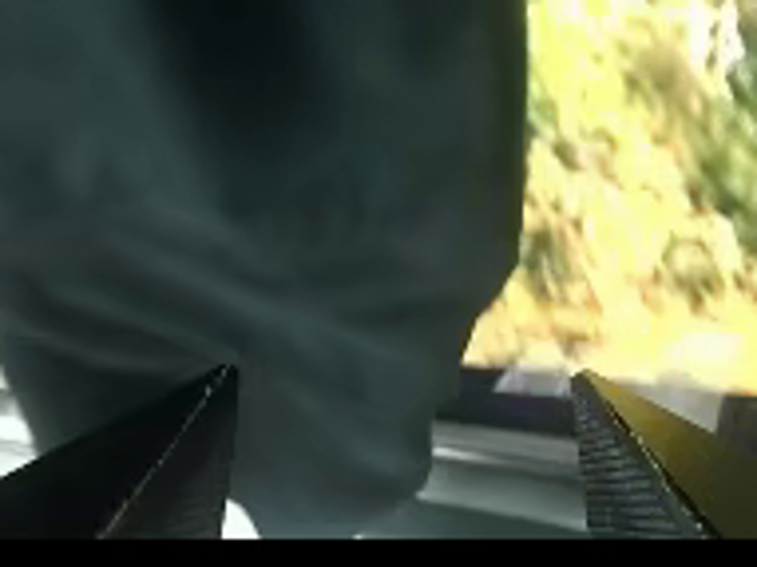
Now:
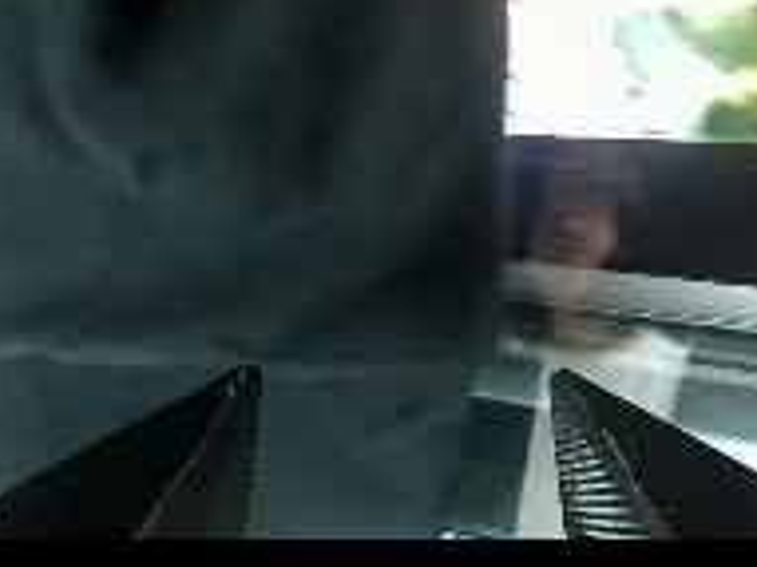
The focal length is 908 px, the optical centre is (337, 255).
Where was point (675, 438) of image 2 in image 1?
on the gripper
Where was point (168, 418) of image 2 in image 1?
on the gripper
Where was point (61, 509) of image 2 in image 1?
on the gripper
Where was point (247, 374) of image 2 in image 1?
on the gripper
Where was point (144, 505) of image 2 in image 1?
on the gripper
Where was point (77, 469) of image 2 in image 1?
on the gripper
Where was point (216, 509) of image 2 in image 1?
on the gripper
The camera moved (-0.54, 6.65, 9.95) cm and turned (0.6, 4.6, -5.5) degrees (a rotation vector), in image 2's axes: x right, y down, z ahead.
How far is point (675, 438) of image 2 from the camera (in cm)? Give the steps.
Same point in image 1: it moves with the camera, so can't triangulate
Depth by eye: about 13.1 cm
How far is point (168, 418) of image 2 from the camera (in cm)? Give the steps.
Same point in image 1: it moves with the camera, so can't triangulate
Depth by eye: about 13.8 cm
